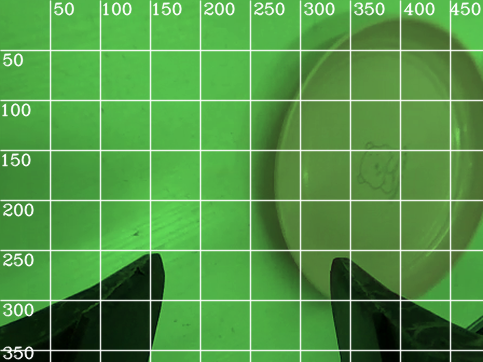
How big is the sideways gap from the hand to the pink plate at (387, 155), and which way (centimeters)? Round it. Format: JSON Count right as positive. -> {"right_cm": 10}
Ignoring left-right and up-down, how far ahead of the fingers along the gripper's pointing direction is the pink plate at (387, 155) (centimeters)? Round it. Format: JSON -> {"answer_cm": 16}
